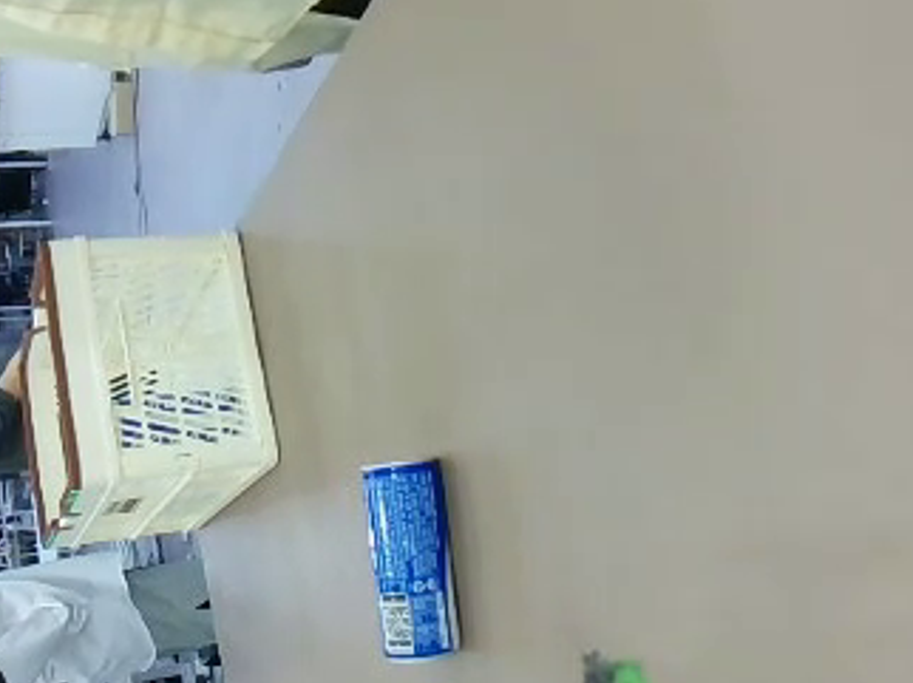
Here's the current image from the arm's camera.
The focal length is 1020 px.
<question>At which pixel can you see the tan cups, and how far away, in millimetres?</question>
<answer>Can't see any tan cups</answer>
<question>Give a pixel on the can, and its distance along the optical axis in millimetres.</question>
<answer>(406, 559), 663 mm</answer>
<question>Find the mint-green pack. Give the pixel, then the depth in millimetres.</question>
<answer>Mint-green pack not visible</answer>
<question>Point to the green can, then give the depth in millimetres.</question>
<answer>No green can in view</answer>
